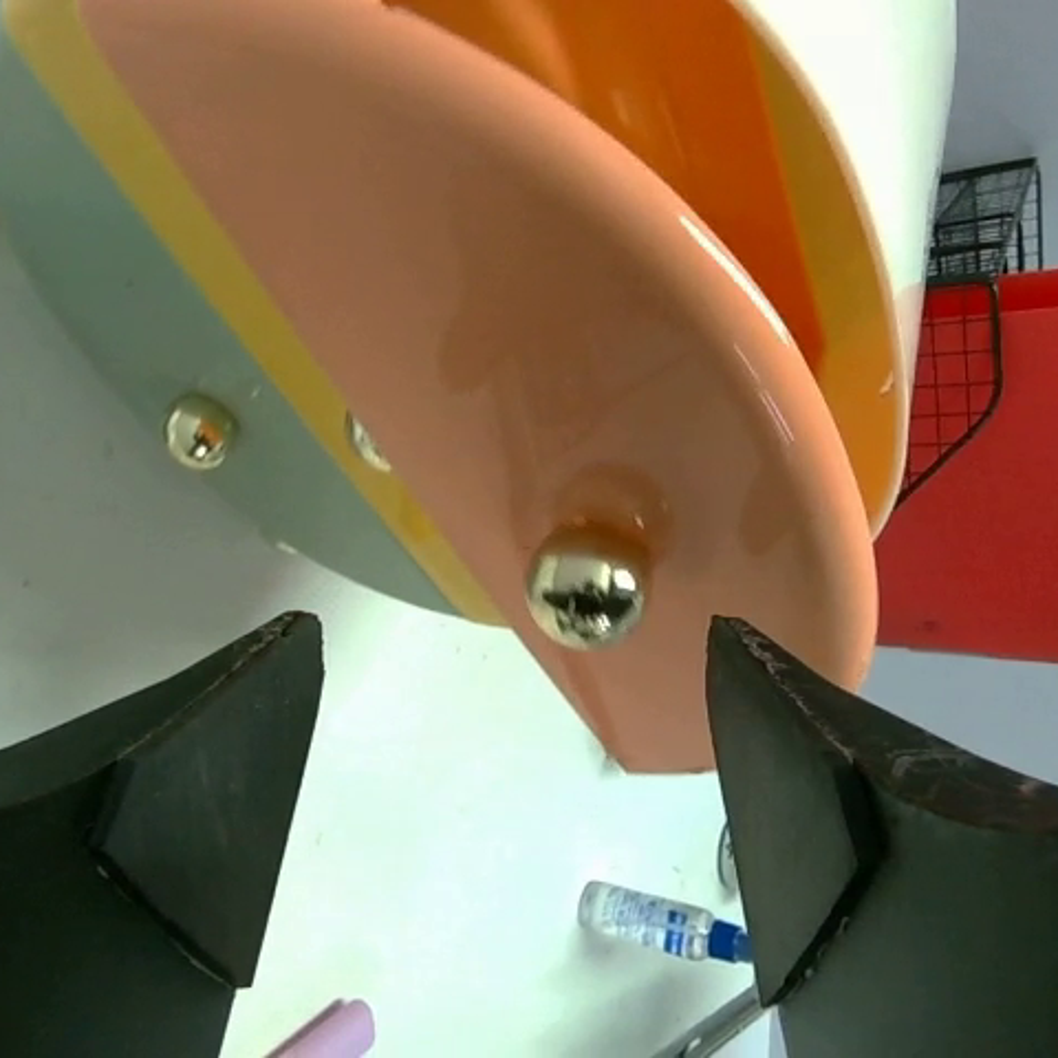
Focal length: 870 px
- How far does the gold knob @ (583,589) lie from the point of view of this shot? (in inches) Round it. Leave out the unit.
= 6
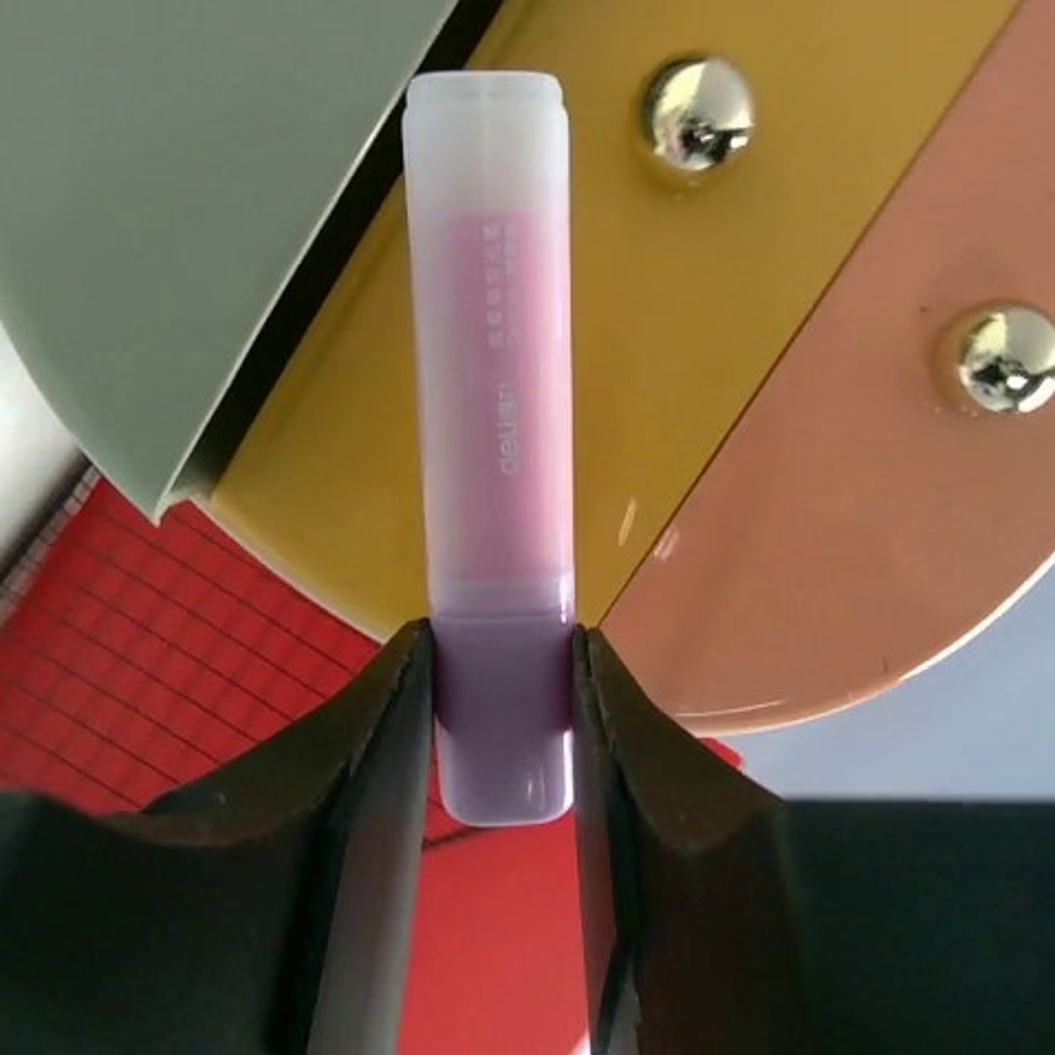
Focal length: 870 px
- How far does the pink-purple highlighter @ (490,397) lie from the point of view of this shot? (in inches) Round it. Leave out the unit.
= 5
